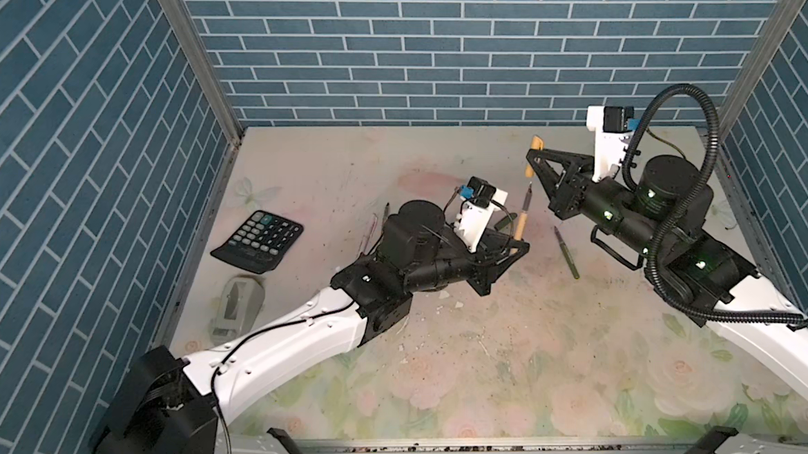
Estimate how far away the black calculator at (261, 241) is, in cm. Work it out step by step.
Endpoints: (237, 265), (285, 217)
Physical size ≈ 13.1 cm
Apparent size = √((285 − 237)² + (265 − 217)²) = 68 px
Focal length ≈ 510 px
Distance from the camera = focal length × physical size / apparent size = 510 × 13.1 / 68 = 98.2 cm
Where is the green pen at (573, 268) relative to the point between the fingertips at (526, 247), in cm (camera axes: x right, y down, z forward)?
12.6, 7.6, 25.6
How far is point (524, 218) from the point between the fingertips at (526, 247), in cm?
5.0
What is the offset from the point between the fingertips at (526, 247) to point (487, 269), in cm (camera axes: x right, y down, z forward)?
-6.1, 1.7, -8.1
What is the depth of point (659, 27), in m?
1.054
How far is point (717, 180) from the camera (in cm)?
116.6
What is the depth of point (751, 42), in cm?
108.3
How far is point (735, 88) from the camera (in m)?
1.172
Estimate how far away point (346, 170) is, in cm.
116.1
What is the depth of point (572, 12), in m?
1.023
